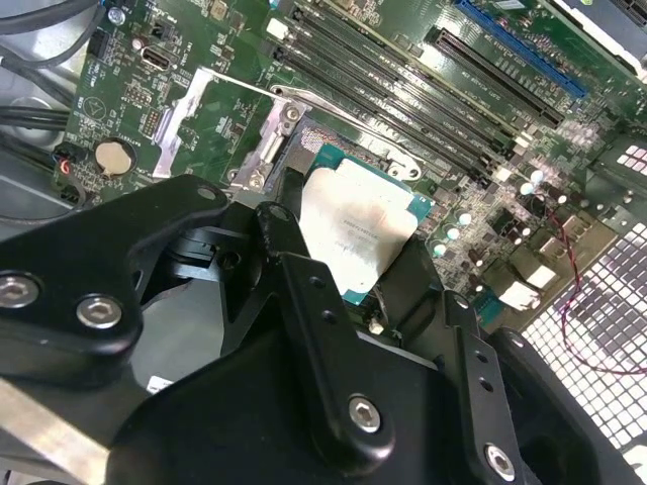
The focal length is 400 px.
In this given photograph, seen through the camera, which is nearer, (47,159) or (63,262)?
(63,262)

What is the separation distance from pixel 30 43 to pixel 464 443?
28.0cm

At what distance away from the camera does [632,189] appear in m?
0.229

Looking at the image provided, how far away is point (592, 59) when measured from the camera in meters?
0.163

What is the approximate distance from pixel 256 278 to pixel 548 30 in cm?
15.7

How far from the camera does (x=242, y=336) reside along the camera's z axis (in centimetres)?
9.4

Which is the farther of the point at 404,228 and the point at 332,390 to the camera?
the point at 404,228

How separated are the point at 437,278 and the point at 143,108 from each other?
18.9cm

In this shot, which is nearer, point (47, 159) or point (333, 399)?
point (333, 399)

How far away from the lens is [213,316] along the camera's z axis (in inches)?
9.34

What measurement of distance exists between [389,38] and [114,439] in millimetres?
217

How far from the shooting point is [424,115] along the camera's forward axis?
0.231 metres

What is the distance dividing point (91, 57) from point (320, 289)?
206mm

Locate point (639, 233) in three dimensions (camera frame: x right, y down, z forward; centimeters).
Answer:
(18.1, -0.4, 22.5)

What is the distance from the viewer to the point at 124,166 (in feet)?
0.770

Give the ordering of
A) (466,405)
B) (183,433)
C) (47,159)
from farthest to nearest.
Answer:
1. (47,159)
2. (466,405)
3. (183,433)

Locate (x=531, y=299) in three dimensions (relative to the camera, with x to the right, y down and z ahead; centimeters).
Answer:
(14.0, 4.0, 26.5)

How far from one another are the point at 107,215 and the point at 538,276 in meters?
0.257

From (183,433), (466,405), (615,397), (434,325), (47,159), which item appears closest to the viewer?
(183,433)

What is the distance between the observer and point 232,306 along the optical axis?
10.9cm

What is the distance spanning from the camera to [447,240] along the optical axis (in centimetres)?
27.4

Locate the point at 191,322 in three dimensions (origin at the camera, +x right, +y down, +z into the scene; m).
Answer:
(-0.073, 0.046, 0.224)

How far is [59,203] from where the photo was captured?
0.241 m
